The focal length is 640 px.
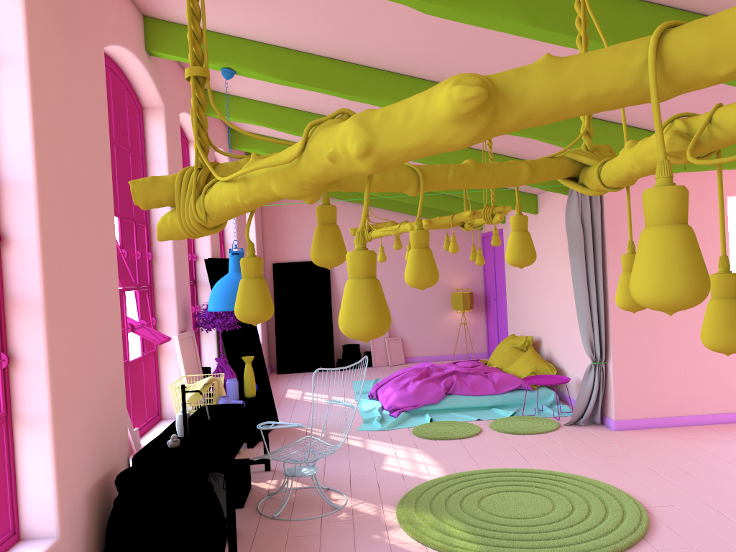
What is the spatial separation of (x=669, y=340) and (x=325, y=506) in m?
4.36

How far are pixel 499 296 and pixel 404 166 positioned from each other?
34.5ft

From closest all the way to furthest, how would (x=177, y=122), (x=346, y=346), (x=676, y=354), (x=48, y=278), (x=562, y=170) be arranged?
(x=562, y=170), (x=48, y=278), (x=177, y=122), (x=676, y=354), (x=346, y=346)

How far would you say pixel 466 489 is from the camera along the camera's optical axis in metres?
5.40

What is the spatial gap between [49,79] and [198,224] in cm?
226

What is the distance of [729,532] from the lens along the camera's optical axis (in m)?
4.44

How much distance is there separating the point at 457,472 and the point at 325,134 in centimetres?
536

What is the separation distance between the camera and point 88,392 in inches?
144

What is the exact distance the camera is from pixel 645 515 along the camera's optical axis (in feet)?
15.4

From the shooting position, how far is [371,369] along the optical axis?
12590mm

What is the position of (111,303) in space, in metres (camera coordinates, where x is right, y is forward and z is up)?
(-1.65, 4.10, -0.13)

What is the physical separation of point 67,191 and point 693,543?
4.54 meters

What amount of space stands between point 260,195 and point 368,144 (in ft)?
1.41

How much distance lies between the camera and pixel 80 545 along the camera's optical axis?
11.2 feet

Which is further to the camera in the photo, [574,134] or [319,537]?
[574,134]

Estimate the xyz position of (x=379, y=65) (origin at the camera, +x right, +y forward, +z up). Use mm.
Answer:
(91, 5212, 1779)

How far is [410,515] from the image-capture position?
193 inches

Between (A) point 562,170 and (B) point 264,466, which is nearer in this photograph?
(A) point 562,170

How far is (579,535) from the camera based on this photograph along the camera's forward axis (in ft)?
14.5

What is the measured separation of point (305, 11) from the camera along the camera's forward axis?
442 centimetres

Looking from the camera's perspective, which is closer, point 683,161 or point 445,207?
point 683,161

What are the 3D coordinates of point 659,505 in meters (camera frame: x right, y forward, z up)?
(2.28, 4.98, -1.74)

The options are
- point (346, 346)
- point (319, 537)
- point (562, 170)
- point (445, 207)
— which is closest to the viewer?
point (562, 170)
